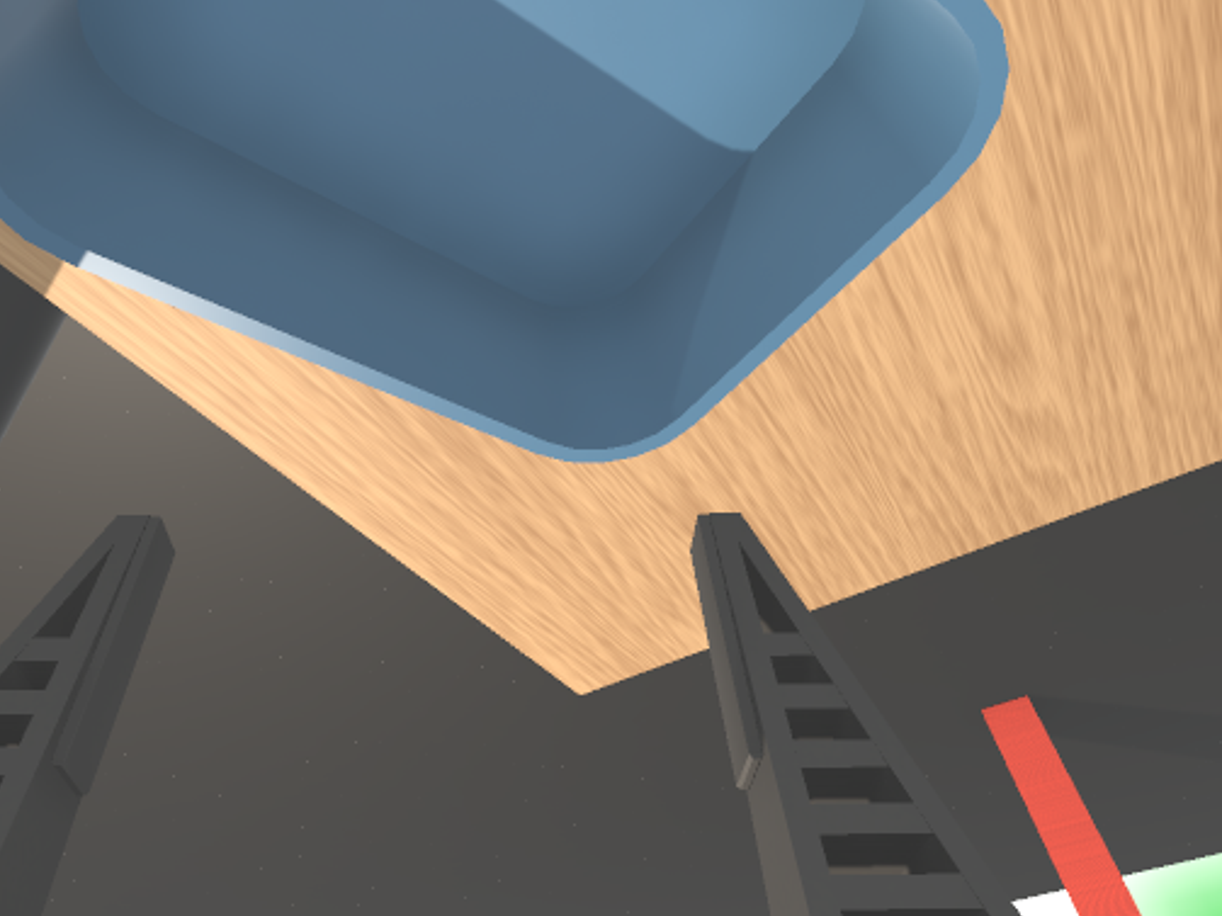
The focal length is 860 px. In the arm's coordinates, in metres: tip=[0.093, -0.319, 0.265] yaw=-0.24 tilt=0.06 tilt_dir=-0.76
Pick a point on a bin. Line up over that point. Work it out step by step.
Bin: pixel (462, 81)
Where the gripper would land: (441, 18)
Error right in the image ≈ 0.006 m
Error up in the image ≈ -0.019 m
Image right, in the arm's axes = (cos(yaw), sin(yaw)) = (cos(-0.24), sin(-0.24)) = (0.971, -0.238)
Image up, in the arm's axes = (-sin(yaw), cos(yaw)) = (0.238, 0.971)
Move = error right * image right + error up * image up = 0.006 * (0.971, -0.238) + (-0.019) * (0.238, 0.971) = (0.001, -0.020) m
New position = tip + move = (0.093, -0.319) + (0.001, -0.020) = (0.094, -0.339) m
Distance to move = sqrt(0.001^2 + (-0.020)^2) = 0.02002 m
Lined up before the move (within 0.02 m)? 0.02002 >= 0.02, so no
